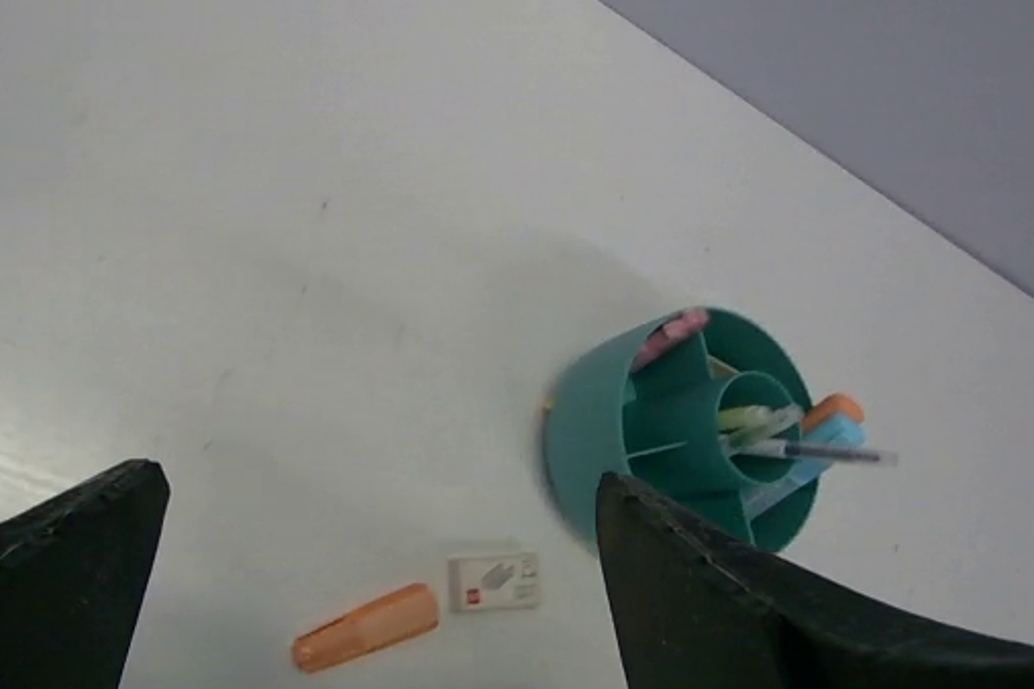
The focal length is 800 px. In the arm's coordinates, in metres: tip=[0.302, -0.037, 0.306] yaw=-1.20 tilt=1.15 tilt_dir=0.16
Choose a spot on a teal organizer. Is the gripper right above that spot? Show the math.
Teal organizer: at (704, 431)
Going straight down, the gripper lands at: (154, 542)
Gap right in the picture ≈ 0.258 m
Gap up in the picture ≈ 0.060 m
Picture right, in the arm's axes = (cos(yaw), sin(yaw)) = (cos(-1.20), sin(-1.20)) = (0.362, -0.932)
Picture up, in the arm's axes = (-sin(yaw), cos(yaw)) = (0.932, 0.362)
Move = gap right × picture right + gap up × picture up = 0.258 × (0.362, -0.932) + 0.060 × (0.932, 0.362) = (0.149, -0.219) m
New position = tip + move = (0.302, -0.037) + (0.149, -0.219) = (0.451, -0.256) m
Length of the move = √(0.149² + (-0.219)²) = 0.265 m
Lined up (within 0.02 m)? 0.265 ≥ 0.02, so no
